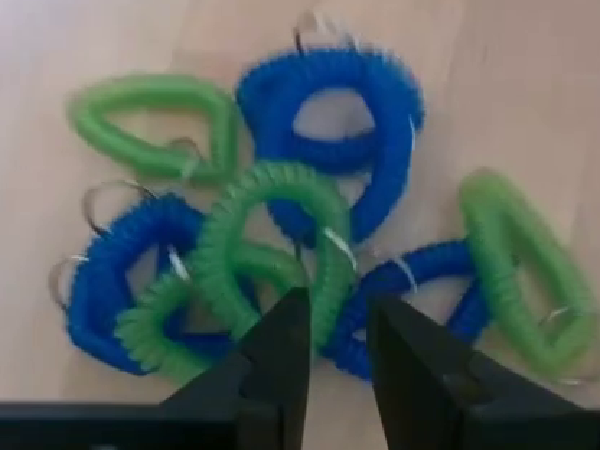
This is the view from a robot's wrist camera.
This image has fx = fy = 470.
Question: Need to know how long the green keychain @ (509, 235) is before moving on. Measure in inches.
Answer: 2.3 in

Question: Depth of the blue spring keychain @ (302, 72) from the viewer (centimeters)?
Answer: 13.8 cm

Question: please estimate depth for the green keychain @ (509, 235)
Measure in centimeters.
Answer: 13.8 cm

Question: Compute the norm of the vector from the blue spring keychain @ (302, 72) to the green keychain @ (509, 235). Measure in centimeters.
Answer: 7.8 cm

